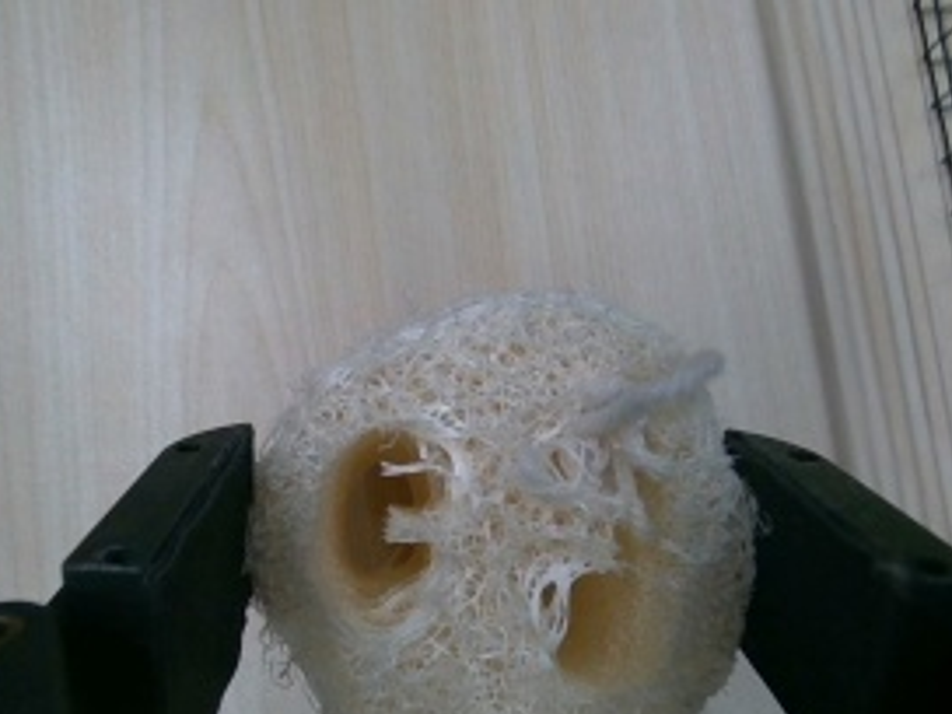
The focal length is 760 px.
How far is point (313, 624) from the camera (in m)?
0.088
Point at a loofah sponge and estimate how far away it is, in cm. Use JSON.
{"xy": [505, 568], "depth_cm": 8.3}
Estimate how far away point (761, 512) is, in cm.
8.6
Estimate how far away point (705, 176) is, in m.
0.185
